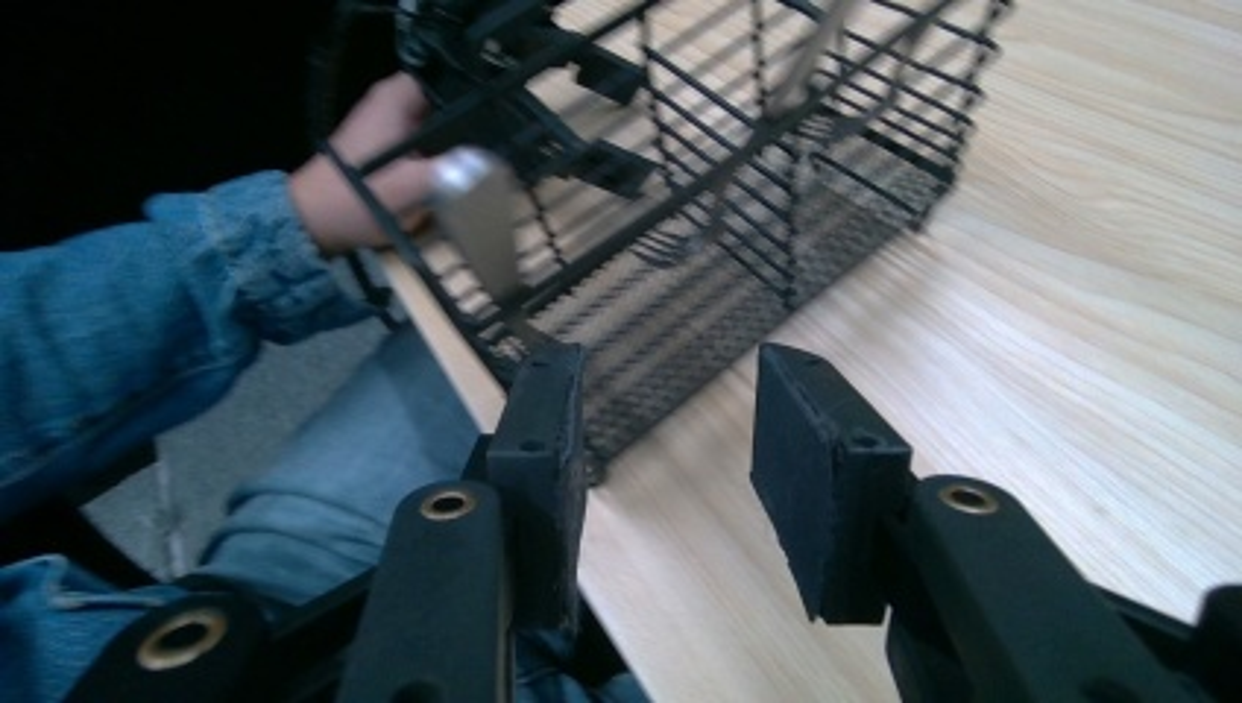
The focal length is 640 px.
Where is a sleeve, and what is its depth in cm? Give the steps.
Position in the image: (144, 306)
Opposite edges: (84, 236), (186, 417)
Size in pixels = sqrt((186 - 84)^2 + (417 - 236)^2) = 208 px
Physical size ≈ 10.5 cm
Distance = focal length * physical size / size in pixels = 640 * 10.5 / 208 = 32.3 cm
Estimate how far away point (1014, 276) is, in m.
0.266
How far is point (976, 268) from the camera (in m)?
0.272
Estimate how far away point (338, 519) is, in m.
0.356
